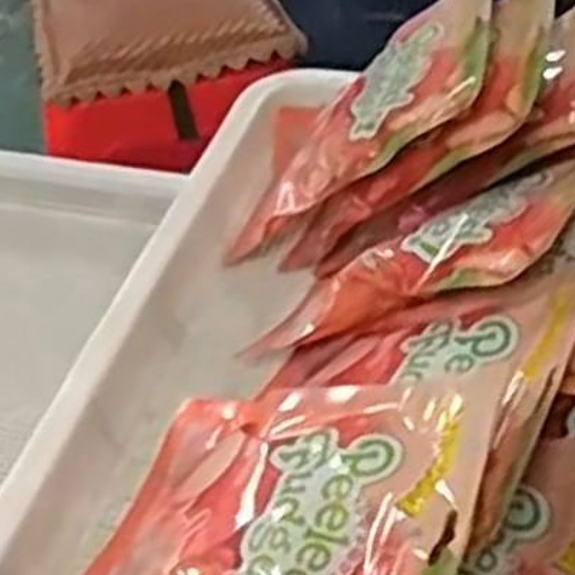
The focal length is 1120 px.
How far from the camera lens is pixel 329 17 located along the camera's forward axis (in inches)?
83.65

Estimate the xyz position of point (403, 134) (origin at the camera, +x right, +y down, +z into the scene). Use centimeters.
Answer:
(6.4, -8.5, 62.1)

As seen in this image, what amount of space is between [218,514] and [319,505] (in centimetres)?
5.8

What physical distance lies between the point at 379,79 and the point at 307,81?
5.53 inches

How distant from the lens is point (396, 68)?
26.67 inches

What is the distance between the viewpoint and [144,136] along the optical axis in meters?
1.31

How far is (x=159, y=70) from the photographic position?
4.309 feet

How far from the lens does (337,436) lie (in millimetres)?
488

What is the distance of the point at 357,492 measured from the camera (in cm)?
46.0

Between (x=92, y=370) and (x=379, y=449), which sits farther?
(x=92, y=370)

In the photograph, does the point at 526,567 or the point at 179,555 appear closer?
the point at 526,567

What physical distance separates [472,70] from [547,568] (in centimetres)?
28.3

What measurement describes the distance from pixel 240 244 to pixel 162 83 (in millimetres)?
622

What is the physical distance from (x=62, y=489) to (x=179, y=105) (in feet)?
2.63

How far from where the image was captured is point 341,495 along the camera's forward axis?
1.519 feet

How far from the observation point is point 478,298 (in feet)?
1.84

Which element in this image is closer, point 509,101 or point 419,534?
point 419,534

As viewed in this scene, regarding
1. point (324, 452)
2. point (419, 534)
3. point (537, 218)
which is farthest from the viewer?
point (537, 218)

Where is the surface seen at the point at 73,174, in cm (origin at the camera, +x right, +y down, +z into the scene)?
(-19.7, -10.5, 103.2)

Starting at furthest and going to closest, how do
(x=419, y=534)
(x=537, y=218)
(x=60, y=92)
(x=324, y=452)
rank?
(x=60, y=92), (x=537, y=218), (x=324, y=452), (x=419, y=534)

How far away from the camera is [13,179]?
1.02 metres

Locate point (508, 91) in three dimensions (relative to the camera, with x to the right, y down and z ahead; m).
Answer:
(0.118, -0.105, 0.597)

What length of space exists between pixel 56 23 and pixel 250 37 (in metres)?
0.34
